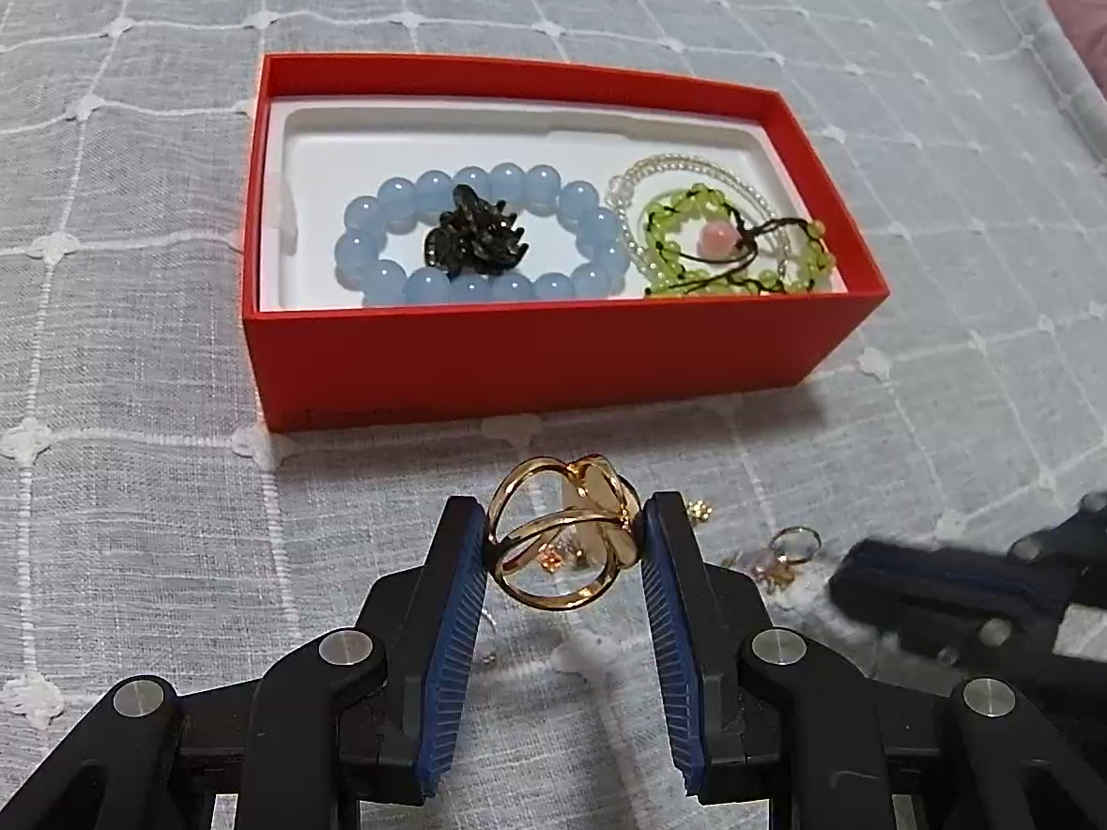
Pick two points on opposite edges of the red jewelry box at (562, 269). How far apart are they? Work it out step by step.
Actual size ≈ 10.9 cm
Opposite edges: (548, 62), (572, 407)
Apparent size = √((572 - 548)² + (407 - 62)²) = 346 px
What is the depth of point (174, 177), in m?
0.21
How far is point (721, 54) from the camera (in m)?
0.37
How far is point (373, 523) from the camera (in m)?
0.17
